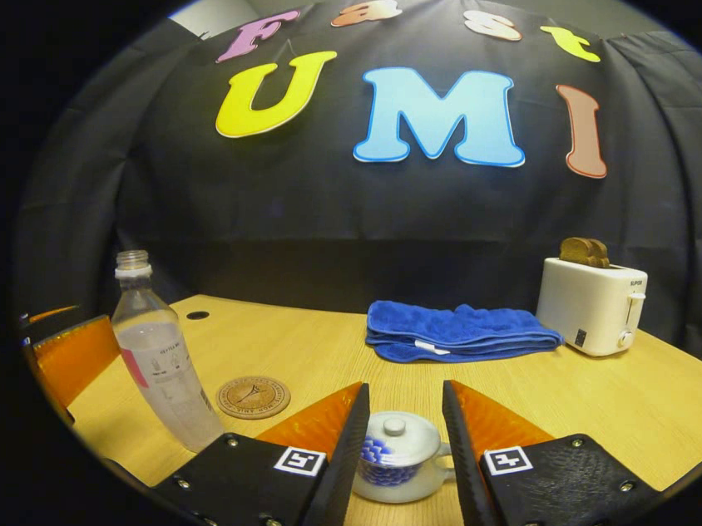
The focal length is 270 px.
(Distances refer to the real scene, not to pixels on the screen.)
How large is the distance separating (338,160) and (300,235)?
0.710 feet

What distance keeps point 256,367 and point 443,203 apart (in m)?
0.508

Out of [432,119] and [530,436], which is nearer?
[530,436]

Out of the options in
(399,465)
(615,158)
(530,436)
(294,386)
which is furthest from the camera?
(615,158)

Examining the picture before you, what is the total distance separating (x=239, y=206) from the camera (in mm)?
649

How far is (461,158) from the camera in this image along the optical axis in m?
0.521

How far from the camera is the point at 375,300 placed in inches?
23.87

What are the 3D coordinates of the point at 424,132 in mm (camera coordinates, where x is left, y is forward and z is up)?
(-154, 536, 347)

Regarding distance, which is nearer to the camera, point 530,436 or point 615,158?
point 530,436

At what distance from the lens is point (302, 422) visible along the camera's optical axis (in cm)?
9.7

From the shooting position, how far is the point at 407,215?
567mm

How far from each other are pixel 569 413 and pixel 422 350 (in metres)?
0.239

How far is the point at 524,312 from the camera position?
0.480 meters

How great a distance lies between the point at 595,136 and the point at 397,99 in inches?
22.46

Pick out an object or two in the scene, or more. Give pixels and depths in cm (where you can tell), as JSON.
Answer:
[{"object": "blue towel", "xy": [456, 331], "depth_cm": 41.7}, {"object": "white toaster", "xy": [593, 303], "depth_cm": 28.7}, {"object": "teapot", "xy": [398, 455], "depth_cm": 10.7}, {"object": "round coaster", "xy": [253, 398], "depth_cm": 26.4}, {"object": "bottle", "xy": [160, 364]}]

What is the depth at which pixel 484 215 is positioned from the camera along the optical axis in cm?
52.8

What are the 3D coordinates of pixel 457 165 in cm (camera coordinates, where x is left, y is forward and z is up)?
(-22.7, 52.8, 25.2)

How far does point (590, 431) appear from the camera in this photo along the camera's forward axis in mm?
129
